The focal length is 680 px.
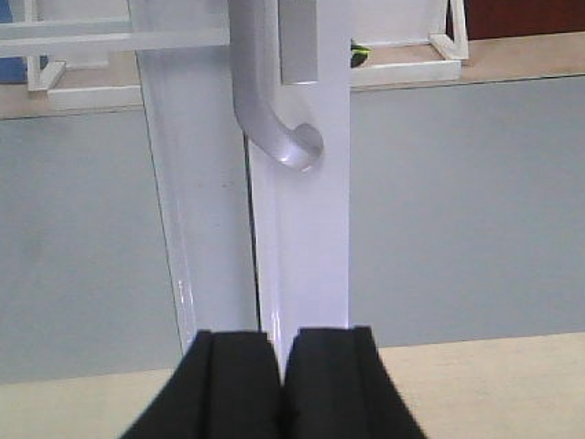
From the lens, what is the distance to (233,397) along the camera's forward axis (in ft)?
0.308

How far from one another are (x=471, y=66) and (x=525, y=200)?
3.865 feet

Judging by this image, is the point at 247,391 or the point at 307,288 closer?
the point at 247,391

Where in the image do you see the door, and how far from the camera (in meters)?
[304, 249], 0.556 meters

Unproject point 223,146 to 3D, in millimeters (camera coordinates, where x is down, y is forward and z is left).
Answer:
(-54, 500, 51)

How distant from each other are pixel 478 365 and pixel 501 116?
136.4 centimetres

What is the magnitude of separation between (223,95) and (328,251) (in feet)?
0.524

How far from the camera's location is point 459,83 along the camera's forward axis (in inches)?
109.87

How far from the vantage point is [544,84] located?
2.738 m

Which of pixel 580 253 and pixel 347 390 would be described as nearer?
pixel 347 390

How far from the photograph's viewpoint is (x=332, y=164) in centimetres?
51.8

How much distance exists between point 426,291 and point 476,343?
0.221 m

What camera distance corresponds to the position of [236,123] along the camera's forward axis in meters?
0.490

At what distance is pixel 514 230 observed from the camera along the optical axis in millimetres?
1829

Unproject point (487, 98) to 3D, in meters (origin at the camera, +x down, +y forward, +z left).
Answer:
(-0.471, 2.645, -0.757)

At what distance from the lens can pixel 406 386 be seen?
4.328 ft

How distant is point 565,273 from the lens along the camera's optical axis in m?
1.661

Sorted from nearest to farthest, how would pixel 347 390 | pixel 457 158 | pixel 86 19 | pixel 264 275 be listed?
1. pixel 347 390
2. pixel 86 19
3. pixel 264 275
4. pixel 457 158
